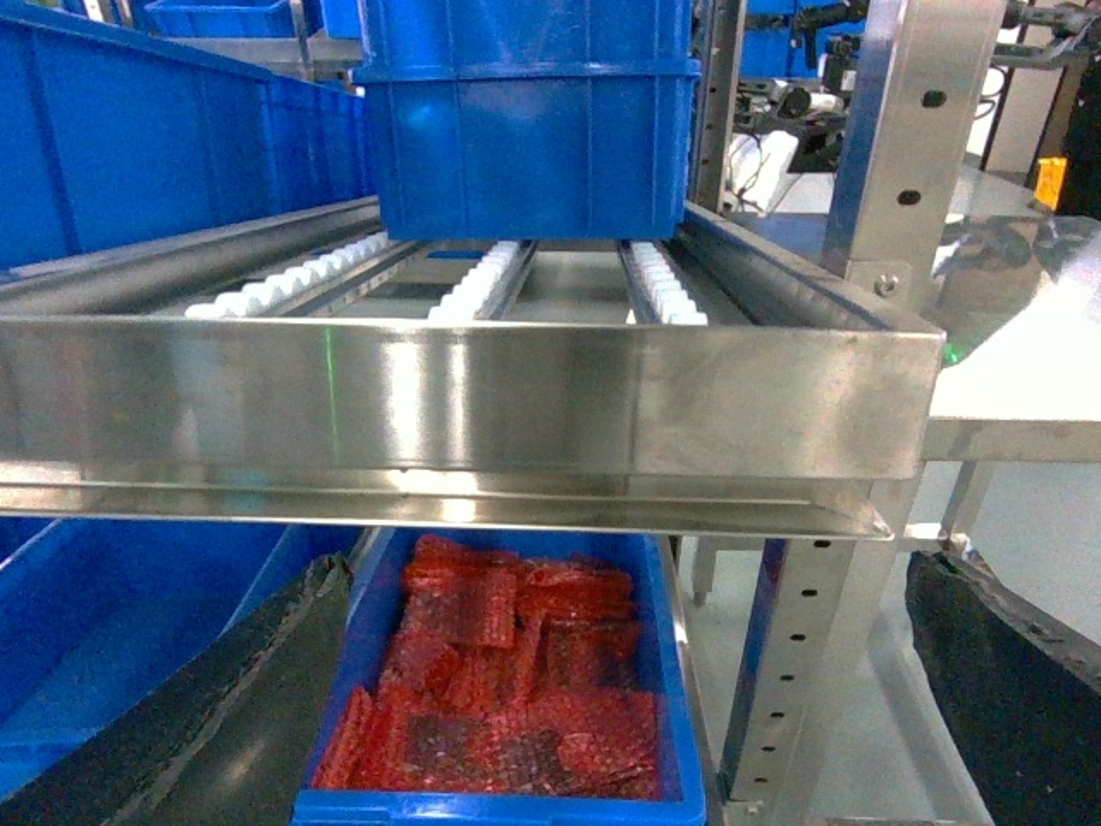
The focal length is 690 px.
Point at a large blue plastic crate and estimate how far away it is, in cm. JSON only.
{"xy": [553, 150], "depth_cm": 71.6}
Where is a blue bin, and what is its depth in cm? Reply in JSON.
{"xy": [375, 597], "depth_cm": 81.3}
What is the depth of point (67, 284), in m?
0.420
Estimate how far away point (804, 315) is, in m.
0.408
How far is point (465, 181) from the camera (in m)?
0.739
